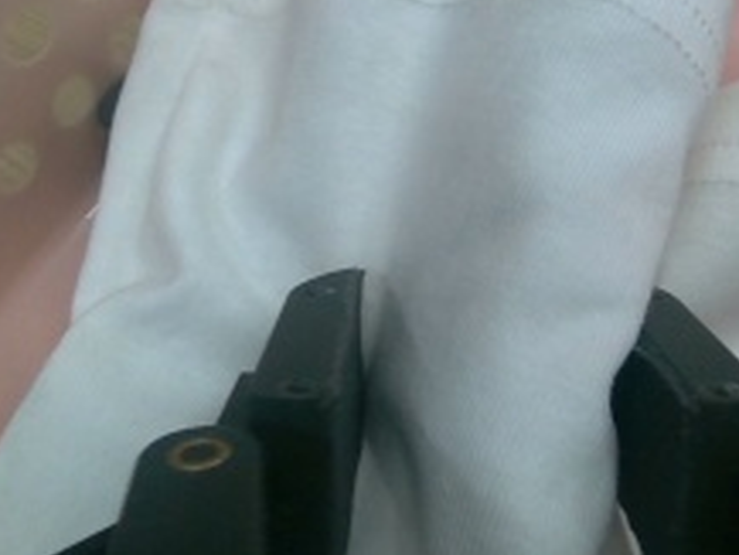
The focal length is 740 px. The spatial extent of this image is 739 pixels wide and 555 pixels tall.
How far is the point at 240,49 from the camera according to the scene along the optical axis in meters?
0.118

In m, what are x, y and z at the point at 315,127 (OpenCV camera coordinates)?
(-0.007, -0.020, 0.101)

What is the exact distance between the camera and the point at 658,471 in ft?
0.241

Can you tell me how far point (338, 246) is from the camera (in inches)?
3.92

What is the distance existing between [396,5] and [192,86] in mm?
37

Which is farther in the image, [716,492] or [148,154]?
[148,154]

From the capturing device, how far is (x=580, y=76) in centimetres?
8.4

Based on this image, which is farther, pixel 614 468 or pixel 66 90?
pixel 66 90

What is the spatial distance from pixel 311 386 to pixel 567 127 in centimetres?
4.1

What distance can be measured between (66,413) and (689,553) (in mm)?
78

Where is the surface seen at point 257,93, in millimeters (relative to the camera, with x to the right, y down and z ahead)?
(-17, -28, 115)

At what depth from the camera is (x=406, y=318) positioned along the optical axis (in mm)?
90

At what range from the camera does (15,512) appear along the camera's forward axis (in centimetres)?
9.6

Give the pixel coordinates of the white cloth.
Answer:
(458, 219)

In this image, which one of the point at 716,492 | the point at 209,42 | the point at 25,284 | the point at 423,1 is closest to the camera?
the point at 716,492

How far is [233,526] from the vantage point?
59 millimetres

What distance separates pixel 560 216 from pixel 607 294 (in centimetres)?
1.0

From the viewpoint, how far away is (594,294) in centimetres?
8.1
